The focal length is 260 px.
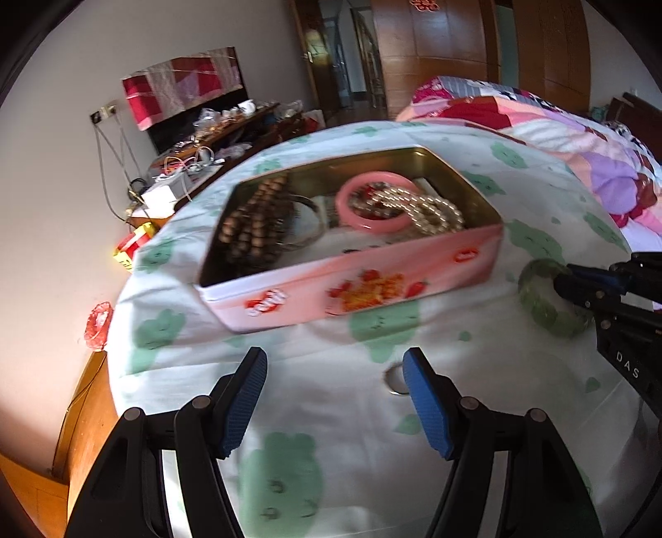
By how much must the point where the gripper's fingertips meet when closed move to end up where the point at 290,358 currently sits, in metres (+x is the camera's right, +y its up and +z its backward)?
(-0.025, -0.008, -0.014)

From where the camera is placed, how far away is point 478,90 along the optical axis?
2.580 feet

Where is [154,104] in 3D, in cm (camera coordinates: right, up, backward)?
(-90.3, 90.8, -79.2)

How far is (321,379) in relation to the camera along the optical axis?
132mm

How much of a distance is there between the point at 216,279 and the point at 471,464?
170 millimetres

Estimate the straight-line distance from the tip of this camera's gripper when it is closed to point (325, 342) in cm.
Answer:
1.9

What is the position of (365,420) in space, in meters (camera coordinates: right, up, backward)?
(0.016, -0.066, -0.112)

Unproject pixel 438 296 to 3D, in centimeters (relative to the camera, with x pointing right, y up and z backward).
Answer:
(6.7, -0.7, -15.4)

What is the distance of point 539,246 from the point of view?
15.9 centimetres

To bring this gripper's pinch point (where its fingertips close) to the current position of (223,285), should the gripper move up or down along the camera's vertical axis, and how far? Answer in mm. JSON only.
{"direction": "up", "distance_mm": 35}

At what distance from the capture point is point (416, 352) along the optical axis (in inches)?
4.06

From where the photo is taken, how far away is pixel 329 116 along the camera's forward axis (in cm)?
284.1

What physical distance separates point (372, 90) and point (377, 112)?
993 millimetres

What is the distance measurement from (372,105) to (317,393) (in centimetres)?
437.8

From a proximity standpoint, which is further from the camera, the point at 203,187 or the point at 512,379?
the point at 203,187

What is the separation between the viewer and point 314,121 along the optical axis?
7.427ft

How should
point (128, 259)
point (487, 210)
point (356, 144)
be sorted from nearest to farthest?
point (487, 210), point (356, 144), point (128, 259)

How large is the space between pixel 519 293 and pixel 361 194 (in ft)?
0.52

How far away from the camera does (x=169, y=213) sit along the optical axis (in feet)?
2.94

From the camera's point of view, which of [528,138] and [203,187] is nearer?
[528,138]

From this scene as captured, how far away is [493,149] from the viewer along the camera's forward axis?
279 millimetres

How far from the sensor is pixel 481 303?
0.14 metres

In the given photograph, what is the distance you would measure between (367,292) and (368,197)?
11.4 centimetres

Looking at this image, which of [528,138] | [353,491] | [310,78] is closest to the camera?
[353,491]

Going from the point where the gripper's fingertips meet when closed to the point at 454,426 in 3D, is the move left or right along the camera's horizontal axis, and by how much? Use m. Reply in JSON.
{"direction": "right", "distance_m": 0.037}

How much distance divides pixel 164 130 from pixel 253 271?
1.41 meters
